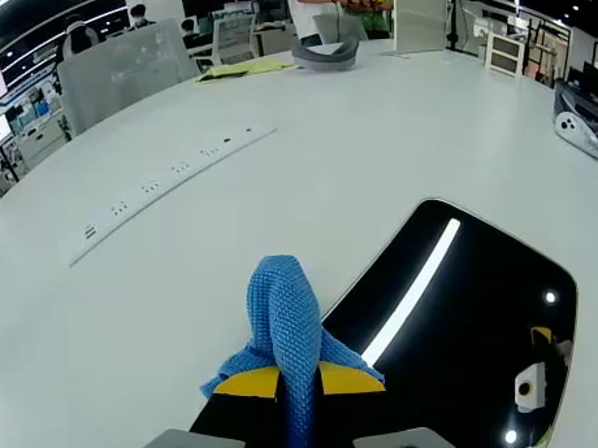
How far from the camera would you say the blue knit cleaning cloth seen at (287, 357) is?
Estimated at 10.0 cm.

For this image, determine the depth of the surface at (202, 57).
Estimated at 217.0 cm.

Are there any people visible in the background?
Yes, there are people in the background.

Is the surface at (138, 264) or is the surface at (291, 334) the farther one from the camera?
Farther: the surface at (138, 264)

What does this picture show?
A gripper with yellow-and-black fingers holds a blue cloth over a shiny black panel on a white table, with an office-like room behind.

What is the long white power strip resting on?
The power strip is on the white table.

Quick one: depth of the surface at (468, 175)?
Approximately 24.6 cm.

